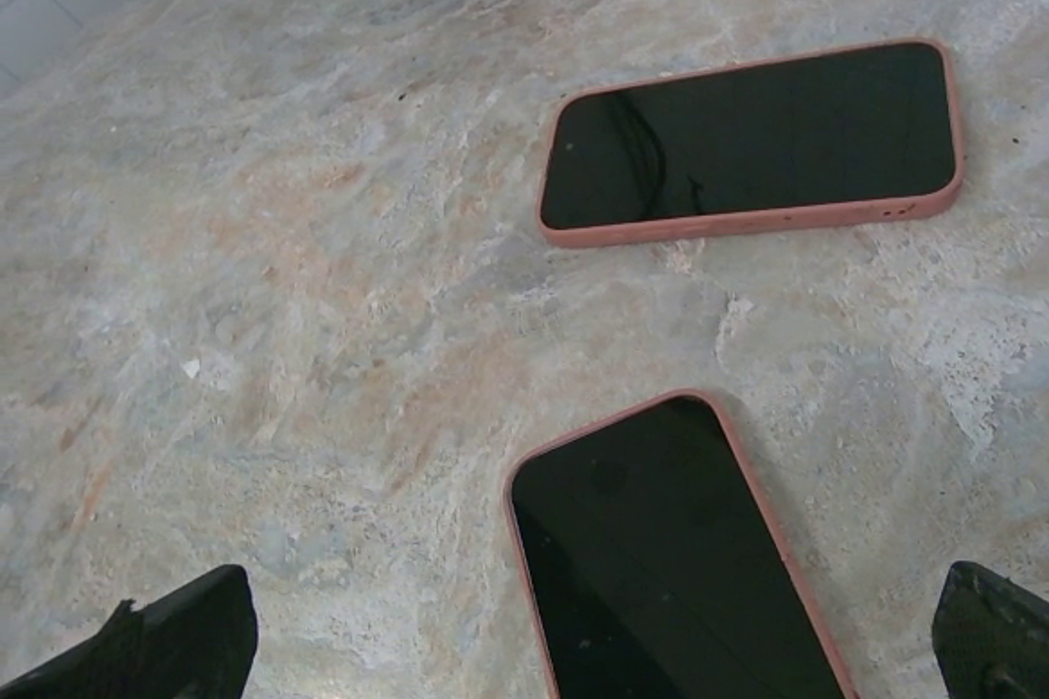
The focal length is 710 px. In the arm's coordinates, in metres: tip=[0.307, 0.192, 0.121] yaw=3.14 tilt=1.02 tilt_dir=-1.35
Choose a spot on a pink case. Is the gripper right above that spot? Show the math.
Pink case: pixel (696, 394)
Where the gripper would land: (731, 672)
Gap right in the image: about -0.003 m
Gap up in the image: about 0.078 m
Image right, in the arm's axes = (cos(yaw), sin(yaw)) = (cos(3.14), sin(3.14)) = (-1.000, 0.002)
Image up, in the arm's axes = (-sin(yaw), cos(yaw)) = (-0.002, -1.000)
Move = gap right * image right + gap up * image up = -0.003 * (-1.000, 0.002) + 0.078 * (-0.002, -1.000) = (0.003, -0.078) m
Goal = tip + move = (0.307, 0.192) + (0.003, -0.078) = (0.310, 0.114) m
Length of the move = sqrt(0.003^2 + (-0.078)^2) = 0.078 m
Lined up (within 0.02 m)? 0.078 >= 0.02, so no
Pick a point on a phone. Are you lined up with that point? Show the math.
Phone: pixel (696, 663)
Where the gripper would land: (731, 672)
Gap right in the image: about -0.009 m
Gap up in the image: about 0.002 m
Image right, in the arm's axes = (cos(yaw), sin(yaw)) = (cos(3.14), sin(3.14)) = (-1.000, 0.002)
Image up, in the arm's axes = (-sin(yaw), cos(yaw)) = (-0.002, -1.000)
Move = gap right * image right + gap up * image up = -0.009 * (-1.000, 0.002) + 0.002 * (-0.002, -1.000) = (0.009, -0.002) m
Goal = tip + move = (0.307, 0.192) + (0.009, -0.002) = (0.316, 0.190) m
Length of the move = sqrt(0.009^2 + (-0.002)^2) = 0.009 m
Lined up (within 0.02 m)? 0.009 < 0.02, so yes
